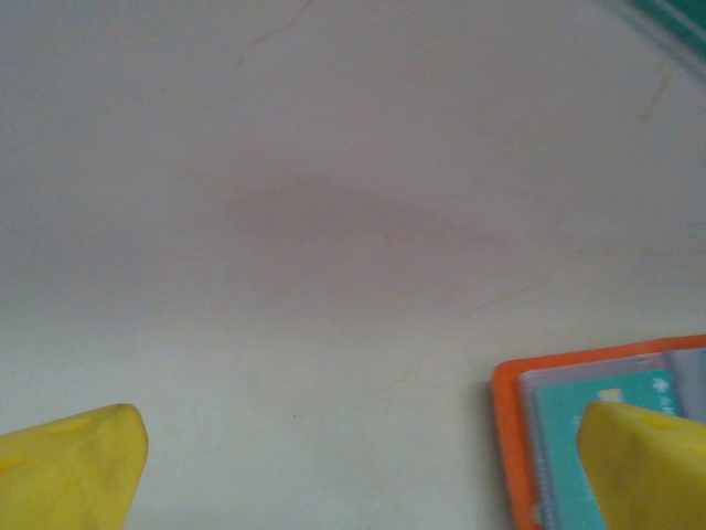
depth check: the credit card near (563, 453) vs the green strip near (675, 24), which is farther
green strip

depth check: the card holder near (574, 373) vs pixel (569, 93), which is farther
pixel (569, 93)

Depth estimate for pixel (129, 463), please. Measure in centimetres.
9.0

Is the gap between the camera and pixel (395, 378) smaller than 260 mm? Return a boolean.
True

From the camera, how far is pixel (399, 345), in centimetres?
17.1

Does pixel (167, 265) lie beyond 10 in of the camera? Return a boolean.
False

